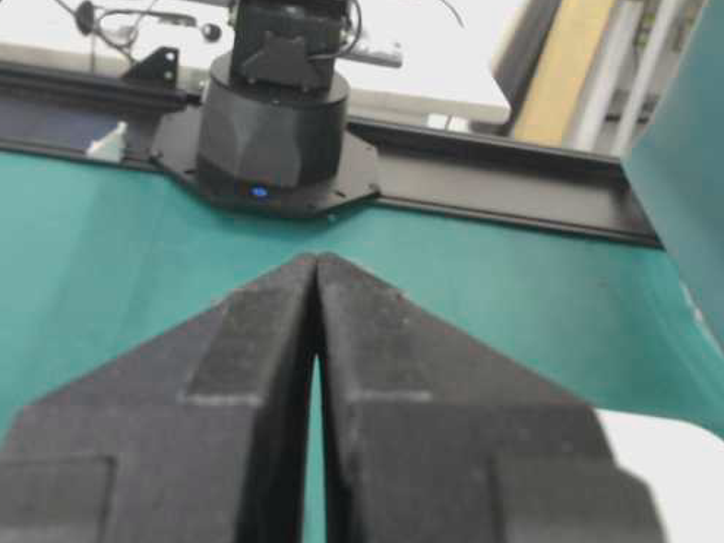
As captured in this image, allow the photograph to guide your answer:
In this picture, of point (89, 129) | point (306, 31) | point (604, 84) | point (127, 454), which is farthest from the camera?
point (604, 84)

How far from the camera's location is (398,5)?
1.501 metres

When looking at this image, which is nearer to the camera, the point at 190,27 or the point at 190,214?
the point at 190,214

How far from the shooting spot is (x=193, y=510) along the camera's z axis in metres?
0.078

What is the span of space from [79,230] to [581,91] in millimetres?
2260

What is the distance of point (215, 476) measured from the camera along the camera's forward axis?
0.081 m

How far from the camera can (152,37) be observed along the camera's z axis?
1.124 metres

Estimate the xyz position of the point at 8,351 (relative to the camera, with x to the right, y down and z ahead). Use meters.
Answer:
(-0.214, 0.049, 0.566)

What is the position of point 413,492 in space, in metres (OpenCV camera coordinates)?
(0.004, 0.018, 0.079)

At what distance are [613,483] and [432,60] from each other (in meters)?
1.260

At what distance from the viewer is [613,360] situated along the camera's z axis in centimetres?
69.1

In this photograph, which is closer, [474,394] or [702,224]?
[474,394]

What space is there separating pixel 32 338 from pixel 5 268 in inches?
3.20

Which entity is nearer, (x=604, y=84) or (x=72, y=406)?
(x=72, y=406)

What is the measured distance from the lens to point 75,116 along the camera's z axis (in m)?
0.852

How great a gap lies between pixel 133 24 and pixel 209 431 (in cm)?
112.7

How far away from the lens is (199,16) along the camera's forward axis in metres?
1.238

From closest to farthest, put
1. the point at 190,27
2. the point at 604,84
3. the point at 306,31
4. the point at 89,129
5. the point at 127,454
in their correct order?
the point at 127,454, the point at 306,31, the point at 89,129, the point at 190,27, the point at 604,84

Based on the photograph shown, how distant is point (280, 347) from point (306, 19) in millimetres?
621

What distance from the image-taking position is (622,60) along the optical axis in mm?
2680

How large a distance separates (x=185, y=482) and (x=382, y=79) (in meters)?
1.146

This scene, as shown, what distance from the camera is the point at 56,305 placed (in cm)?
61.4

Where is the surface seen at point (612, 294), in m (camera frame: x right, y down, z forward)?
(0.200, 0.019, 0.771)
